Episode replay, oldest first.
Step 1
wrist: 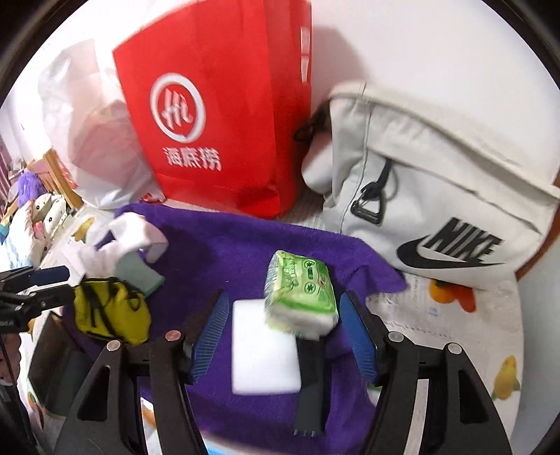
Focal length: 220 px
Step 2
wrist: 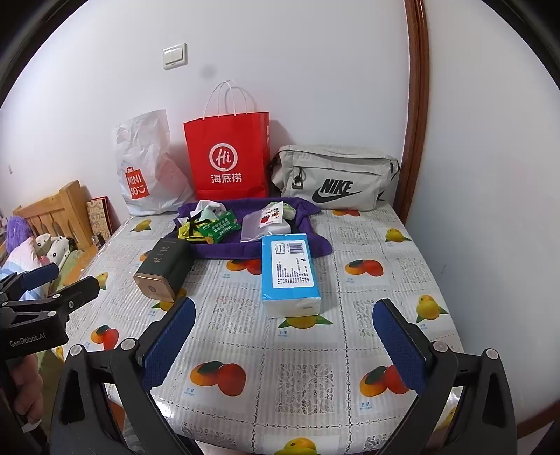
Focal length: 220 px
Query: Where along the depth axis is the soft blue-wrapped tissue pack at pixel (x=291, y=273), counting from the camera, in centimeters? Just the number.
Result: 34.8
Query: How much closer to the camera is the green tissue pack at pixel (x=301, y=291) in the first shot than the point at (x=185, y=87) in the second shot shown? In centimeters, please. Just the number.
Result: 37.0
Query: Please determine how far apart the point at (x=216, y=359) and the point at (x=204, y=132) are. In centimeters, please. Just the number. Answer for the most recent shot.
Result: 54.9
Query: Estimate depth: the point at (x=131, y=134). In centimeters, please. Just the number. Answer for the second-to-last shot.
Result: 26.3
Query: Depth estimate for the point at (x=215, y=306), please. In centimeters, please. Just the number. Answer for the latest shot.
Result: 35.8
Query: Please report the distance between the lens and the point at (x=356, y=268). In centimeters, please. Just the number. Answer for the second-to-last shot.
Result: 19.4
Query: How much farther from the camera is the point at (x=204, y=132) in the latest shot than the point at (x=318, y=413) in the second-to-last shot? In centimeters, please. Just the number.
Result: 39.7
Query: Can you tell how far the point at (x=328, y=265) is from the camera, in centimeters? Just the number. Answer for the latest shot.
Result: 44.3
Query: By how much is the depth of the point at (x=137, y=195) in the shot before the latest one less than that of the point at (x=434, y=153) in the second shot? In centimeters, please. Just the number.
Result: 21.6
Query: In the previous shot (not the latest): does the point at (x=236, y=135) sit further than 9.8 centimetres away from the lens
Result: Yes.
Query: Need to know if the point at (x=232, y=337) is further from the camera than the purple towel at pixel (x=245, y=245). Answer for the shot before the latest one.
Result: No.
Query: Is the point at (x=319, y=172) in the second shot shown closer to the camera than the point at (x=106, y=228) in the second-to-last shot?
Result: No.
